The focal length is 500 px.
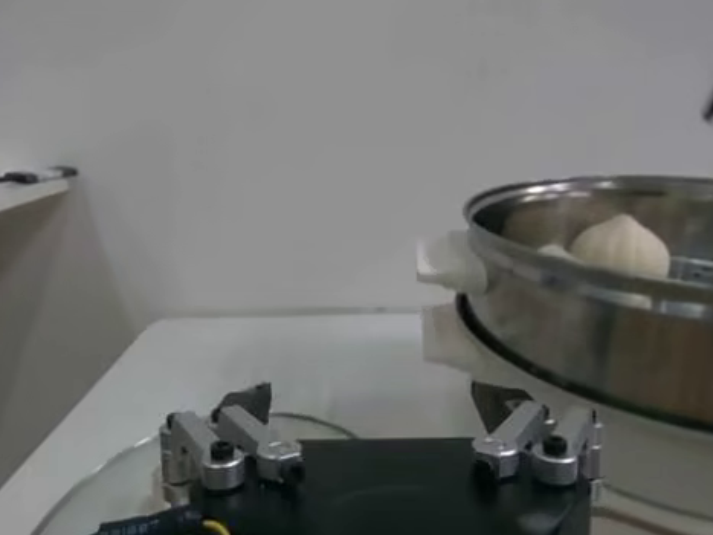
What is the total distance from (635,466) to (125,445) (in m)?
0.425

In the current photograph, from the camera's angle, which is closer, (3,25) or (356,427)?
(356,427)

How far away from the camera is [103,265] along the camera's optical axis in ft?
2.374

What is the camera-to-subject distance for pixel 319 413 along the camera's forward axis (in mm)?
507

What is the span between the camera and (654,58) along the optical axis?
1.976 feet

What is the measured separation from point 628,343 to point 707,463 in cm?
7.1

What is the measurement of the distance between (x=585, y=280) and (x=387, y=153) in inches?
17.44

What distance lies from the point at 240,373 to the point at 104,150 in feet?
1.185

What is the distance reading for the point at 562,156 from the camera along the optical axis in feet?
2.121

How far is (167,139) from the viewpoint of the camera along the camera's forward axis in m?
0.664

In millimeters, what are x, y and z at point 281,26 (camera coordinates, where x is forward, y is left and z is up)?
(611, 92, 293)

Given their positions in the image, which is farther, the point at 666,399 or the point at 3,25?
the point at 3,25

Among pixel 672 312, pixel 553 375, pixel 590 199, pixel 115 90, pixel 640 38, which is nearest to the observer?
pixel 672 312

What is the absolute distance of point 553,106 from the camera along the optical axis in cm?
62.7

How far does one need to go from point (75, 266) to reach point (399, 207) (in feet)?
1.572

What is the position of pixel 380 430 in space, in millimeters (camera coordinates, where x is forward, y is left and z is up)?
(480, -23, -156)

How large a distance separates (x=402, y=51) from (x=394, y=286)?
0.308 meters

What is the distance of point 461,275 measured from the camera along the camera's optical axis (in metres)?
0.326

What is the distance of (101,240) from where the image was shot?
0.712m

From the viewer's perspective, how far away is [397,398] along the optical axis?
1.733 ft

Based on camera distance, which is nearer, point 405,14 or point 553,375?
point 553,375

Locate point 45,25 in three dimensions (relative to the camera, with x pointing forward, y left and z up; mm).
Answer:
(622, 393, 305)

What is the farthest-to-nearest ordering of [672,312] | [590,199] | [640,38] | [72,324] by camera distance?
[72,324] > [640,38] > [590,199] > [672,312]
